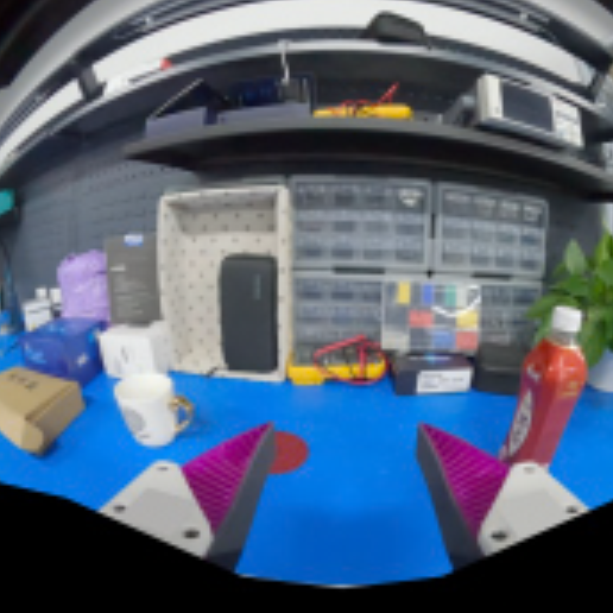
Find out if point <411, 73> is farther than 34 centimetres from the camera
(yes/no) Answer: Yes.
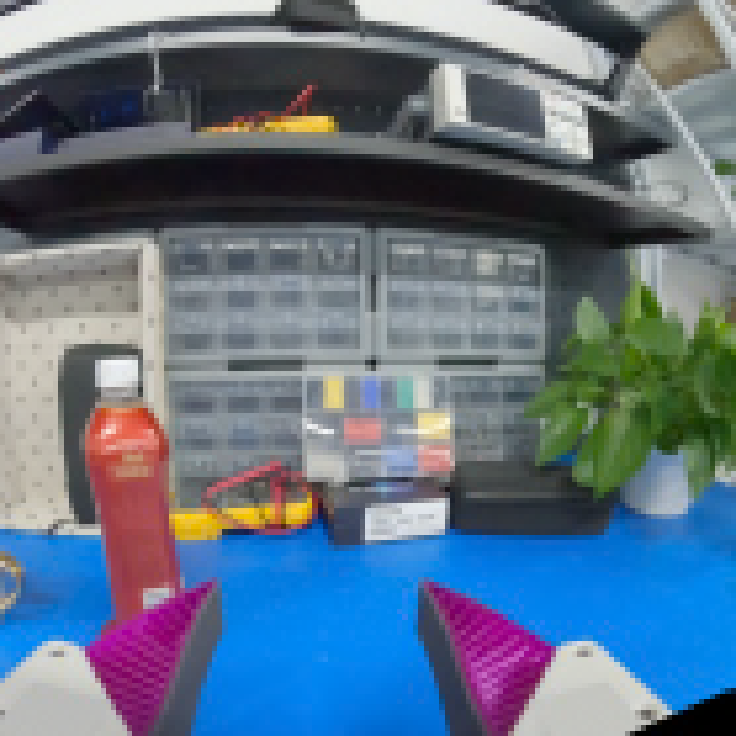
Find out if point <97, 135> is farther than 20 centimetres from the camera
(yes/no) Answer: Yes.
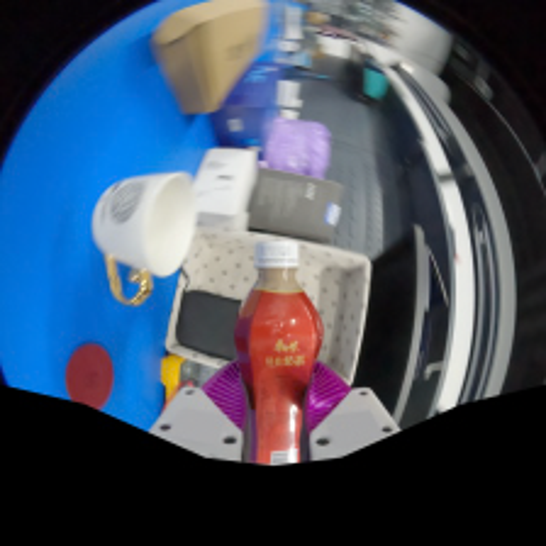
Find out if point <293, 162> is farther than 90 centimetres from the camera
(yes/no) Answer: No.
